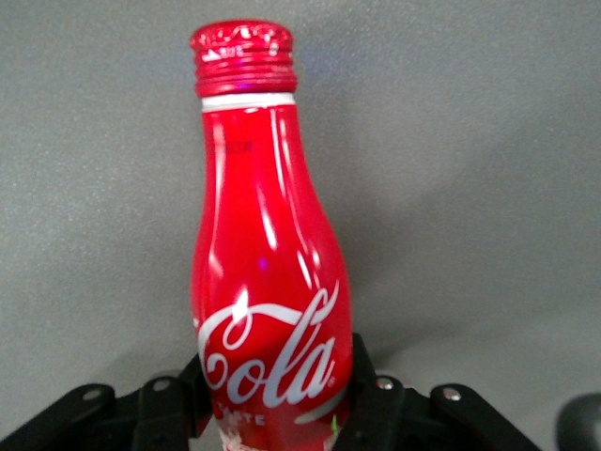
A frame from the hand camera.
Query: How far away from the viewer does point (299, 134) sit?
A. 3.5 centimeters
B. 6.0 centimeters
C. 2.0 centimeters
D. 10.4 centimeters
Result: D. 10.4 centimeters
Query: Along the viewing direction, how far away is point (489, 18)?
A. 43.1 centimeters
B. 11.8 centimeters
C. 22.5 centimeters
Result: B. 11.8 centimeters
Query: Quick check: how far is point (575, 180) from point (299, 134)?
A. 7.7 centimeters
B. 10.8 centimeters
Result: B. 10.8 centimeters
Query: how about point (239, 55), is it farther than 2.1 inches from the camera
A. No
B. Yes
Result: B. Yes
